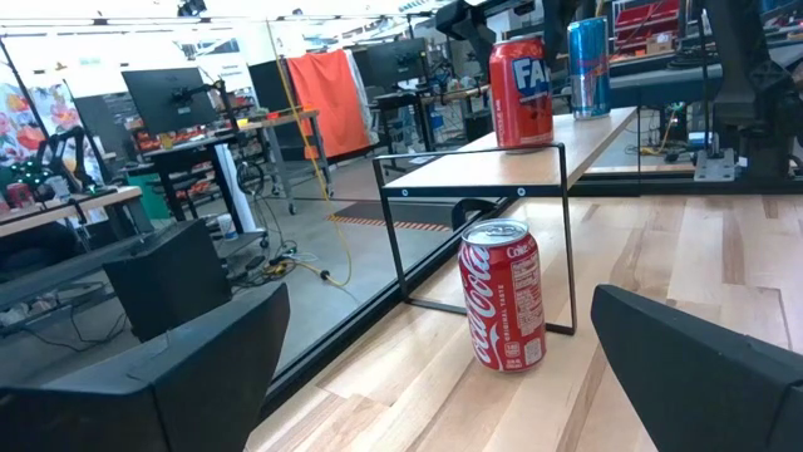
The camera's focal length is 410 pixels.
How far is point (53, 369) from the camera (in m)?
2.262
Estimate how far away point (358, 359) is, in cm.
41.5
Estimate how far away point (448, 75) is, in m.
4.533
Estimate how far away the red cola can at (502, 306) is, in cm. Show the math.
True size ≈ 13.0 cm
Edges: (494, 218), (509, 372)
Size in pixels = √((509 - 494)² + (372 - 218)²) = 155 px
Distance from the camera = focal length × true size / size in pixels = 410 × 13.0 / 155 = 34.4 cm
